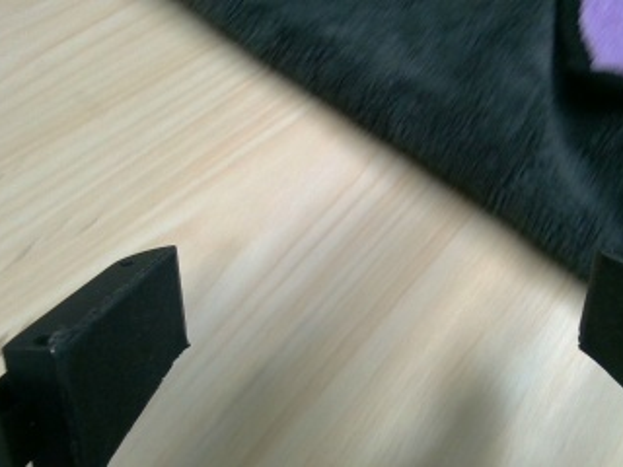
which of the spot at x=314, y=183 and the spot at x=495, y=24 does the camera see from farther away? spot at x=495, y=24
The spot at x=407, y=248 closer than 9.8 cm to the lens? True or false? false
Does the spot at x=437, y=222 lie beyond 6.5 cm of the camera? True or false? true
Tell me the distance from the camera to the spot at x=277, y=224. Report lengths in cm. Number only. 14.4
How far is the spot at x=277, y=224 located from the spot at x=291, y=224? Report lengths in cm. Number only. 0.5
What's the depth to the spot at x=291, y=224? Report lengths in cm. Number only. 14.4
